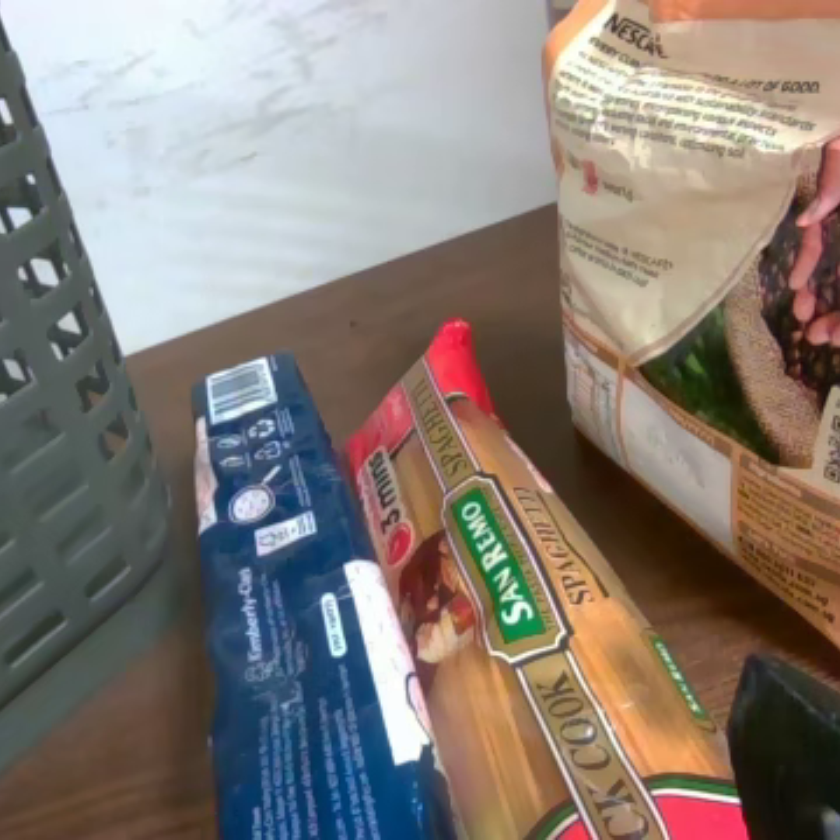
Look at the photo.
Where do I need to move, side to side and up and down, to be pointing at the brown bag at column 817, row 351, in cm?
right: 13, up: 0
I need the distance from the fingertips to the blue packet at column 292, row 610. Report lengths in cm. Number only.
14
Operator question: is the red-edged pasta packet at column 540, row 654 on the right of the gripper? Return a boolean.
true
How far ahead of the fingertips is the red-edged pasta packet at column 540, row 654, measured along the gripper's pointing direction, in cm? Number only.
11
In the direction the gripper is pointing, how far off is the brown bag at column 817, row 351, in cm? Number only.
12
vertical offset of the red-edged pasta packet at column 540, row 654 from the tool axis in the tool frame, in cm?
down: 9
